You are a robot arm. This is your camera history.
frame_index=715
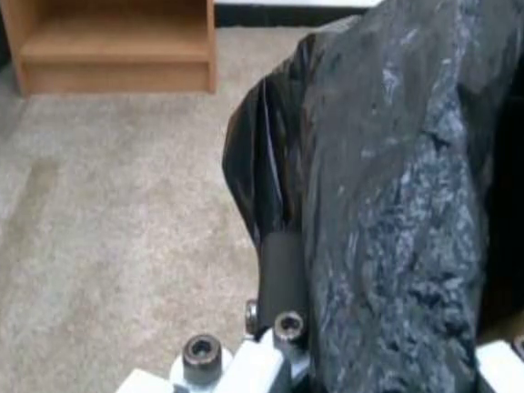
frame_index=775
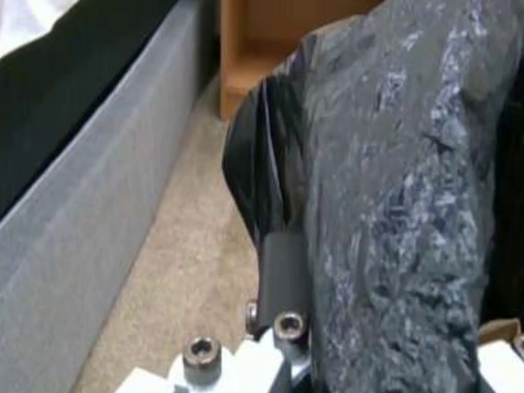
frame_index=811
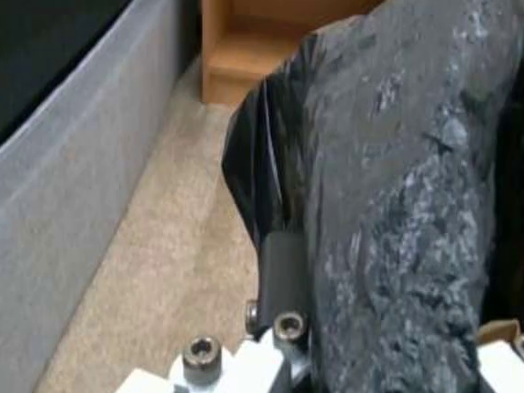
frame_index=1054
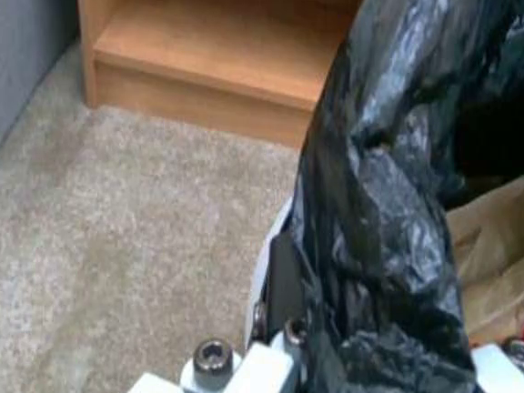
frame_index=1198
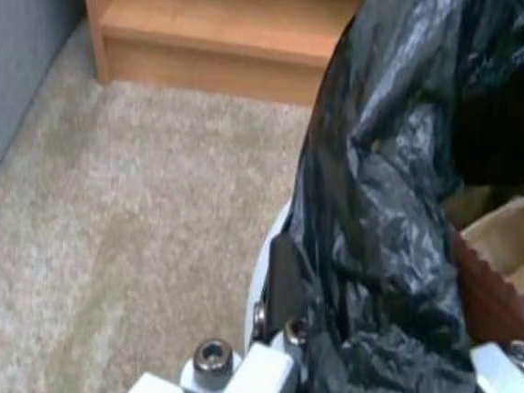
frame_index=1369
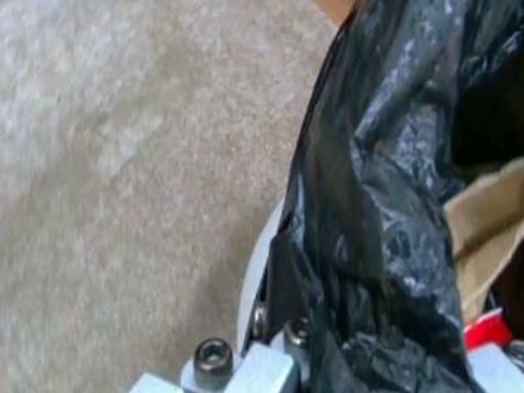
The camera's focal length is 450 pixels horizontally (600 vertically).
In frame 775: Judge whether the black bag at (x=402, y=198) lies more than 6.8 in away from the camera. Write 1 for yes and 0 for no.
0
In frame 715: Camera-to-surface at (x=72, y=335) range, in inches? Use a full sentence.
The surface at (x=72, y=335) has a depth from the camera of 22 in.
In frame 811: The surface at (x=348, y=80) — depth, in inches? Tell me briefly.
The surface at (x=348, y=80) is at a depth of 5 in.
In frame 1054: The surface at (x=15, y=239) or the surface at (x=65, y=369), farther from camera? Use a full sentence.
Of the surface at (x=15, y=239) and the surface at (x=65, y=369), the one farther from the camera is the surface at (x=15, y=239).
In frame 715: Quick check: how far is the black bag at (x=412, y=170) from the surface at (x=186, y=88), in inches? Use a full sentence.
In the real scene, the black bag at (x=412, y=170) and the surface at (x=186, y=88) are separated by 37 in, point to point.
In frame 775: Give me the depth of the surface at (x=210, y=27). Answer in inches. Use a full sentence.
The surface at (x=210, y=27) lies at roughly 45 in from the camera.
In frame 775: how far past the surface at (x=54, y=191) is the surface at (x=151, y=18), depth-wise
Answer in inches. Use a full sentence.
From the viewpoint, the surface at (x=151, y=18) is farther than the surface at (x=54, y=191) by approximately 13 in.
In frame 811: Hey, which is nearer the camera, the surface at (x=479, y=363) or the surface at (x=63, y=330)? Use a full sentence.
In the comparison between the surface at (x=479, y=363) and the surface at (x=63, y=330), the closer to the camera is the surface at (x=479, y=363).
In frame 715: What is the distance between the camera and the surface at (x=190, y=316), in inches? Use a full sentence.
The distance between the lens and the surface at (x=190, y=316) is 23 in.
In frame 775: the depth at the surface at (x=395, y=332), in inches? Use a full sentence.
The picture puts the surface at (x=395, y=332) at a depth of 3 in.
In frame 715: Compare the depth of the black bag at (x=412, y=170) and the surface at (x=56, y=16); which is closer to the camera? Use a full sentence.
Comparing the black bag at (x=412, y=170) with the surface at (x=56, y=16), the nearer to the camera is the black bag at (x=412, y=170).
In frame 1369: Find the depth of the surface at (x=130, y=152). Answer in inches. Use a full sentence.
As far as I can tell, the surface at (x=130, y=152) is 17 in from the camera.
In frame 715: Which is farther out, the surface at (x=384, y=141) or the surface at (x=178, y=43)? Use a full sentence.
For the surface at (x=384, y=141) versus the surface at (x=178, y=43), the deeper object is the surface at (x=178, y=43).
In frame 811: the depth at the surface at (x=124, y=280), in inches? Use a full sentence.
The surface at (x=124, y=280) appears at a camera distance of 25 in.
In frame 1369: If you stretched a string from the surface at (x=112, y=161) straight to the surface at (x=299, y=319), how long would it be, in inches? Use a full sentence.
The straight-line distance between the surface at (x=112, y=161) and the surface at (x=299, y=319) is 14 in.
